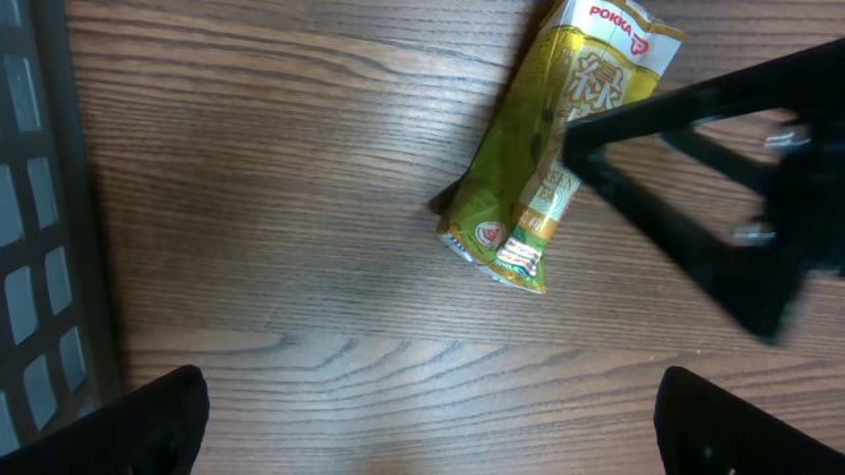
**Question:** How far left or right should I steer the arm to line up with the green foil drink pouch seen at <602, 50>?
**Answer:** 2.9 in right.

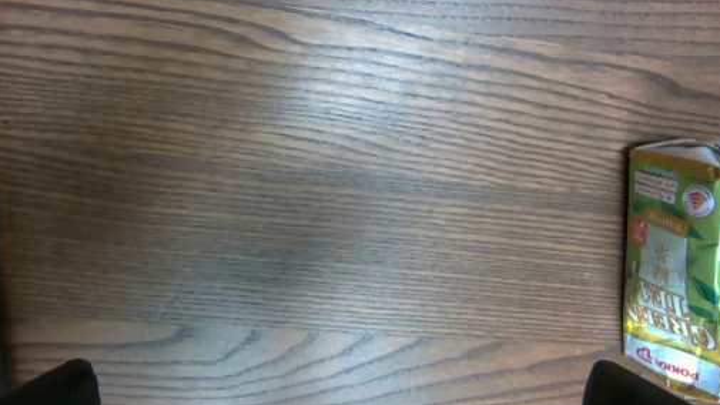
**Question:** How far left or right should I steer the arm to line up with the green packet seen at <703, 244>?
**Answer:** 7.2 in right.

